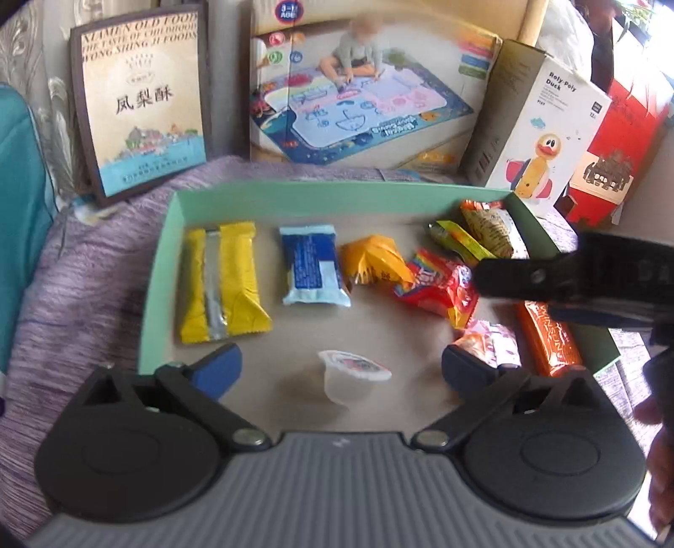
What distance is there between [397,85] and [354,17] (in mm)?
104

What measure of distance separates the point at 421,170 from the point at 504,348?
294 millimetres

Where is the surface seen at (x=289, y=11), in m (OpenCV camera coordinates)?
(-0.053, -0.274, 0.244)

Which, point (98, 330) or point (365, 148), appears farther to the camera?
point (365, 148)

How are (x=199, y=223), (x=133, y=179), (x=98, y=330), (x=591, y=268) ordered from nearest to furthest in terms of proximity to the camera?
(x=591, y=268)
(x=98, y=330)
(x=199, y=223)
(x=133, y=179)

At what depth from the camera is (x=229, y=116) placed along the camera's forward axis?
13.81 inches

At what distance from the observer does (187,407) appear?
6.8 cm

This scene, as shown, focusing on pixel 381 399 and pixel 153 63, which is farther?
pixel 153 63

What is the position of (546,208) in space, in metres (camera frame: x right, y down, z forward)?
(0.328, -0.098, 0.412)

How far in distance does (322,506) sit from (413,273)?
25.1cm

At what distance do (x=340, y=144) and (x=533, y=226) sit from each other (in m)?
0.265

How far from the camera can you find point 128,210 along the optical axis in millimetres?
270

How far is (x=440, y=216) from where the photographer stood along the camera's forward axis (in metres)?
0.344

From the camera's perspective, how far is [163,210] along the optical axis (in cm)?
30.3

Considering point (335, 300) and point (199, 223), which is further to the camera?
point (199, 223)

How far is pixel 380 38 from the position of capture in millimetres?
283

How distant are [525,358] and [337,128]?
0.340 meters

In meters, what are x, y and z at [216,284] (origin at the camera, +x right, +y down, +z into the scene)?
(-0.096, 0.011, 0.232)

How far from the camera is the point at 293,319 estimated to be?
0.246 metres

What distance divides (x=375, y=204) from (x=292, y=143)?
15.1 cm

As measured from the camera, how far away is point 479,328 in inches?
9.98

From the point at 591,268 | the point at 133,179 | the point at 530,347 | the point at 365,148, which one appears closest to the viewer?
the point at 591,268

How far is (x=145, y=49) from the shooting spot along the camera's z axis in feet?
0.760
